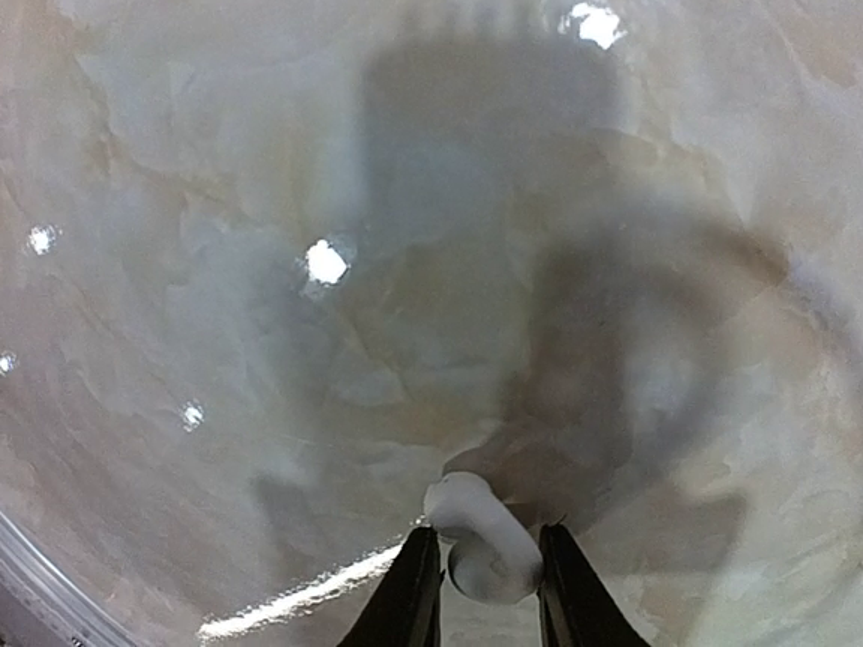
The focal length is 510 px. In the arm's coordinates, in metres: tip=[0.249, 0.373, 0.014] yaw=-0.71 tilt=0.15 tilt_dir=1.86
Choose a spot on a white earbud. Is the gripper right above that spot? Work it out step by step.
White earbud: at (481, 541)
Going straight down, the gripper lands at: (487, 549)
Offset right in the picture: about -0.001 m
Offset up in the picture: about 0.010 m
Picture right, in the arm's axes = (cos(yaw), sin(yaw)) = (cos(-0.71), sin(-0.71)) = (0.758, -0.652)
Picture up, in the arm's axes = (-sin(yaw), cos(yaw)) = (0.652, 0.758)
Move = offset right * picture right + offset up * picture up = -0.001 * (0.758, -0.652) + 0.010 * (0.652, 0.758) = (0.006, 0.008) m
Target = tip + move = (0.249, 0.373) + (0.006, 0.008) = (0.255, 0.381) m
Distance to move = sqrt(0.006^2 + 0.008^2) = 0.010 m
Lined up (within 0.02 m)? 0.010 < 0.02, so yes
